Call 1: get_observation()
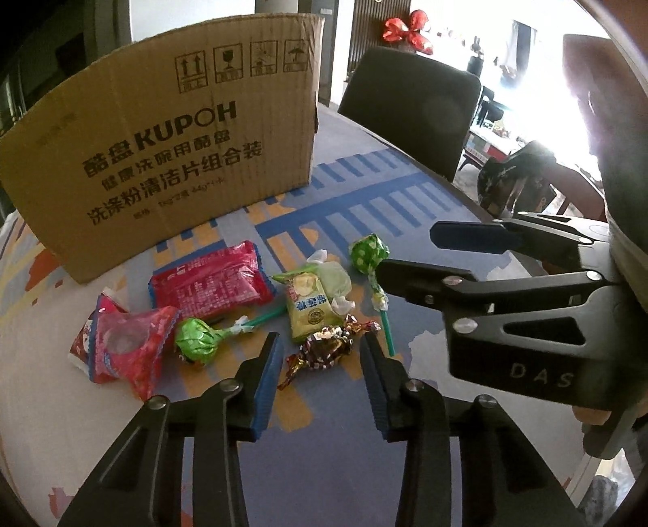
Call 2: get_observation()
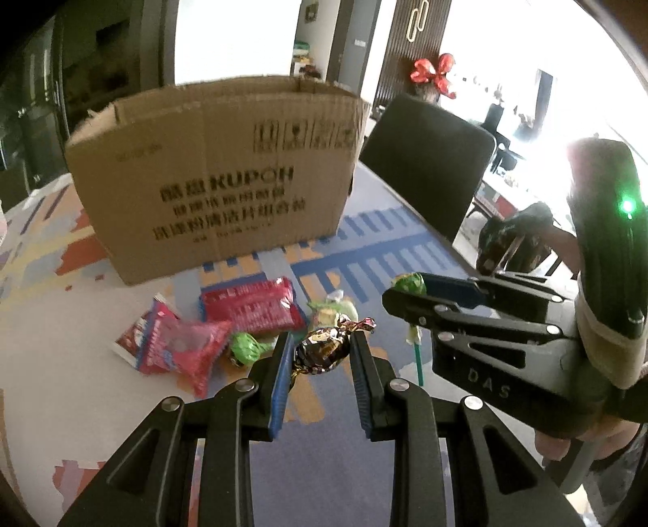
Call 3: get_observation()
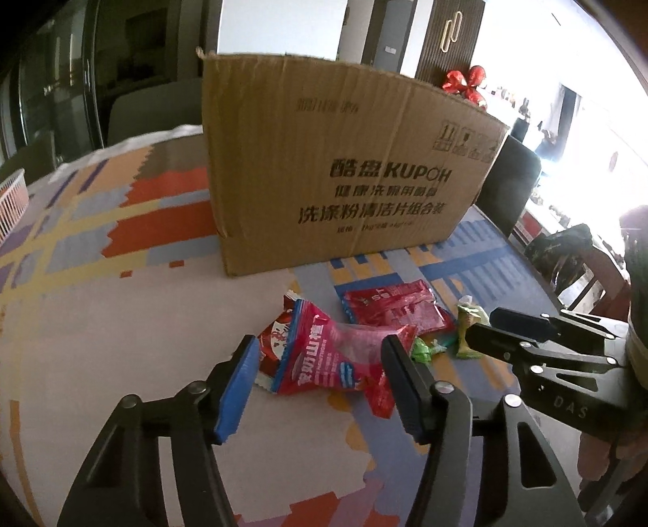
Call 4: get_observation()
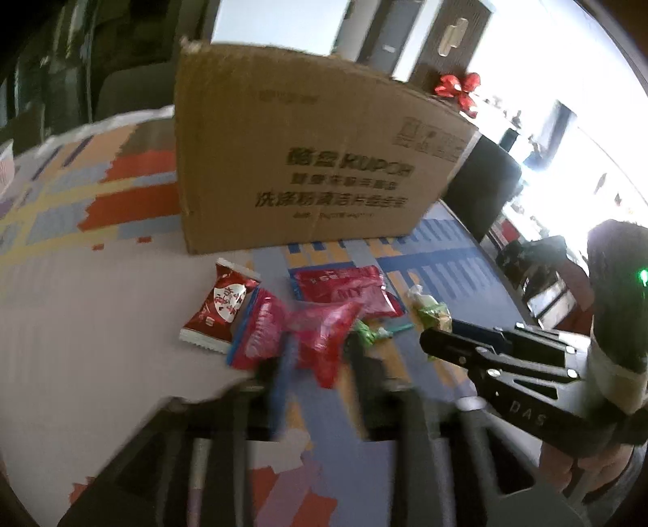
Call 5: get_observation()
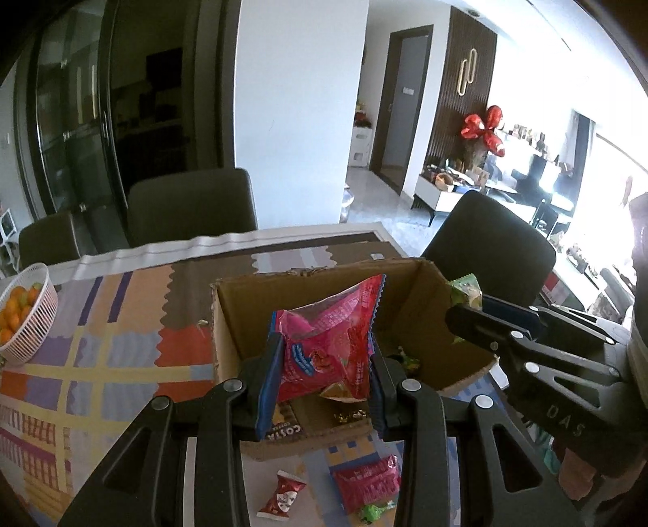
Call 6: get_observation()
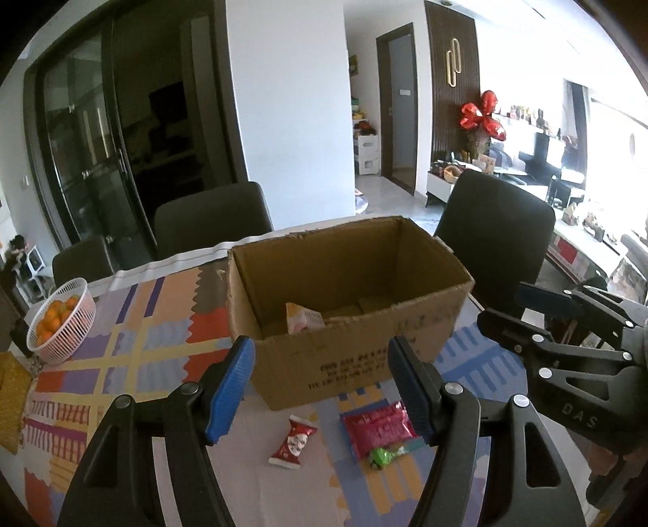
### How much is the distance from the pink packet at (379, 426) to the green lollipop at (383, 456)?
Going straight from the pink packet at (379, 426) to the green lollipop at (383, 456) covers 3.9 cm.

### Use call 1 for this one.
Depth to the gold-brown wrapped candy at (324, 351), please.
Along the camera's viewing axis, the gold-brown wrapped candy at (324, 351) is 11.7 cm out.

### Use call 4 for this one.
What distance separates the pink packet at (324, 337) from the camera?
The camera sees the pink packet at (324, 337) at a depth of 12.7 cm.

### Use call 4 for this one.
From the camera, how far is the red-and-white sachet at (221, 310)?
The red-and-white sachet at (221, 310) is at a depth of 14.1 cm.

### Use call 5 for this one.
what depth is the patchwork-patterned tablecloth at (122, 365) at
The patchwork-patterned tablecloth at (122, 365) is at a depth of 26.9 cm.

